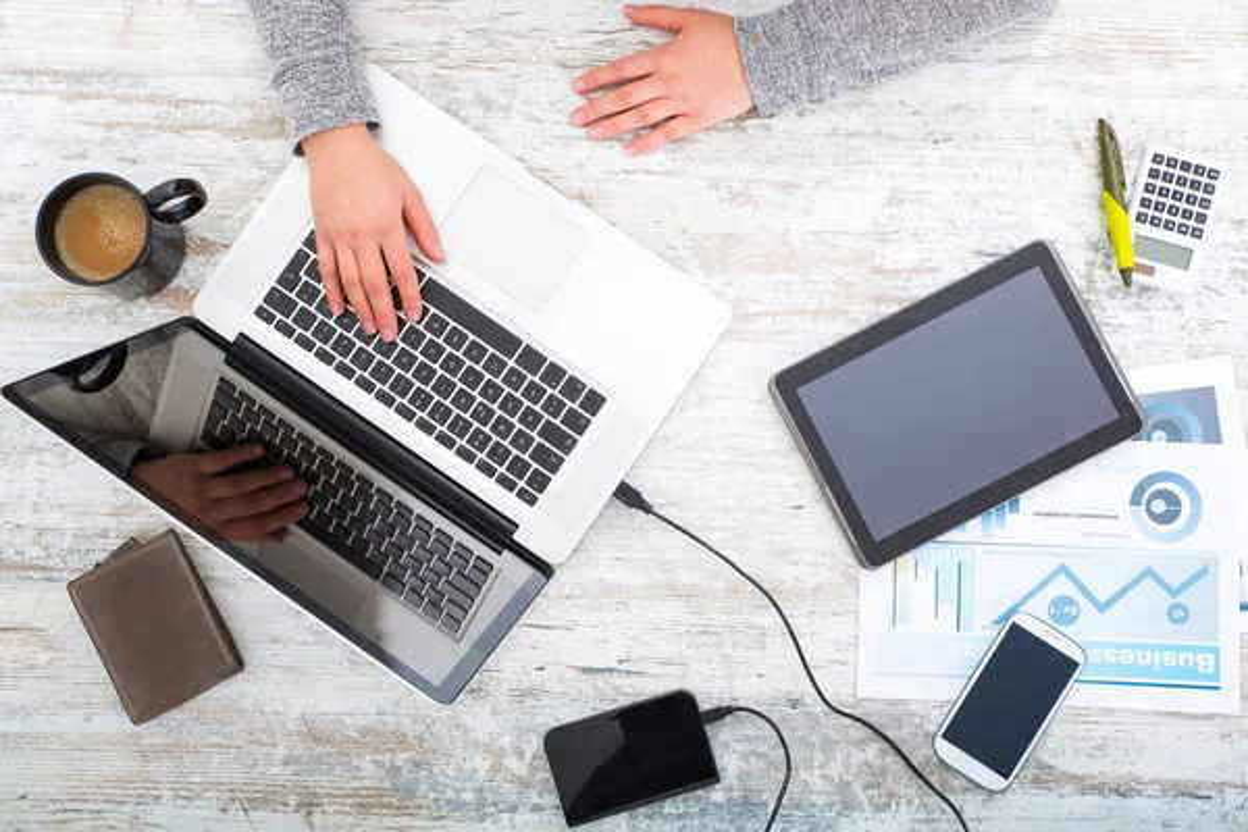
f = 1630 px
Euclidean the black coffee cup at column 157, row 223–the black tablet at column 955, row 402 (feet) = 2.1
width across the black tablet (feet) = 0.5
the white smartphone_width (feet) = 0.2
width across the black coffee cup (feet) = 0.2
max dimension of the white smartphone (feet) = 0.4
